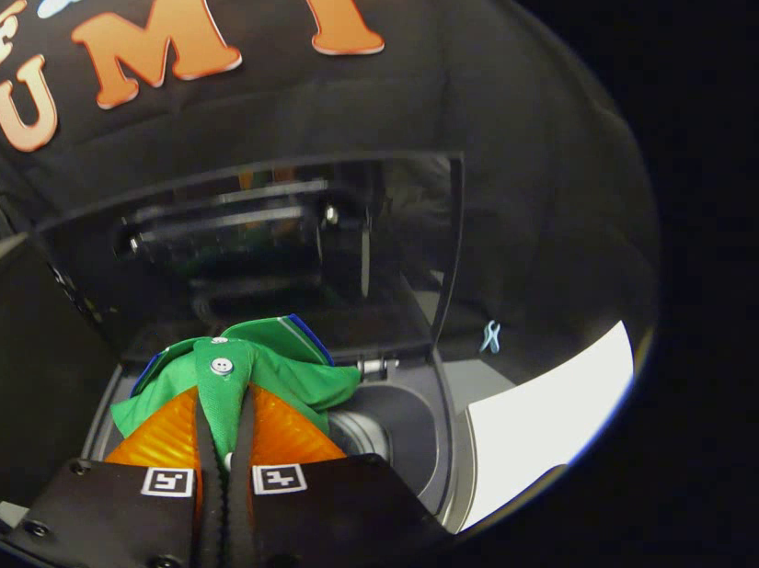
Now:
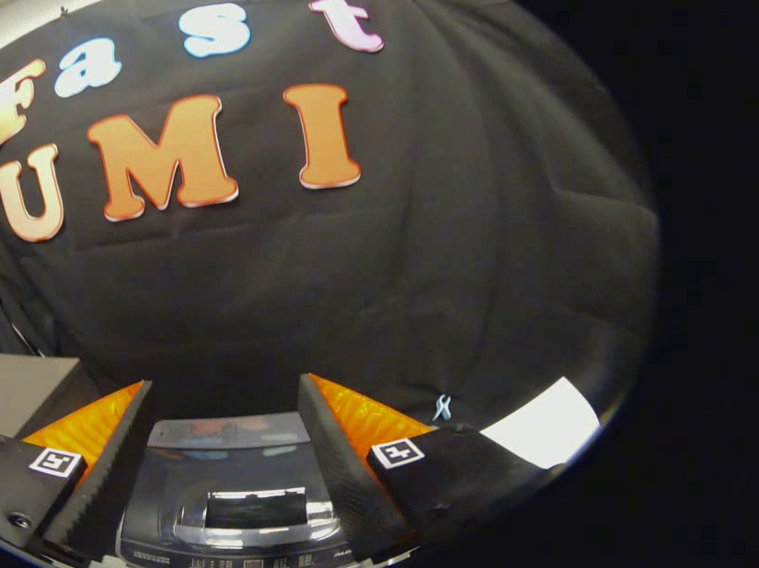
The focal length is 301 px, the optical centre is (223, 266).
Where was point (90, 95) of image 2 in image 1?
[72, 8]
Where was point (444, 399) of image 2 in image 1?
[494, 326]
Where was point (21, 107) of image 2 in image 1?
[7, 37]
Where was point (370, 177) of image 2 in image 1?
[396, 49]
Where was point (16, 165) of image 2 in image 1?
[6, 85]
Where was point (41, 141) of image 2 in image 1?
[28, 56]
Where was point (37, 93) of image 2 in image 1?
[20, 23]
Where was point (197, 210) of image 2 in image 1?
[197, 81]
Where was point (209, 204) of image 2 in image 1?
[210, 74]
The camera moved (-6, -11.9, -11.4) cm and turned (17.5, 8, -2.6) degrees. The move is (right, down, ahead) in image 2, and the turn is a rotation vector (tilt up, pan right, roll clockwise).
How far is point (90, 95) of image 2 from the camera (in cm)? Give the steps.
Match in image 1: (72, 8)
Lens distortion: too large to triangulate
Depth ≈ 70.9 cm
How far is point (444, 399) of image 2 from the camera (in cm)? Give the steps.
Match in image 1: (494, 326)
Lens distortion: too large to triangulate
Depth ≈ 86.3 cm
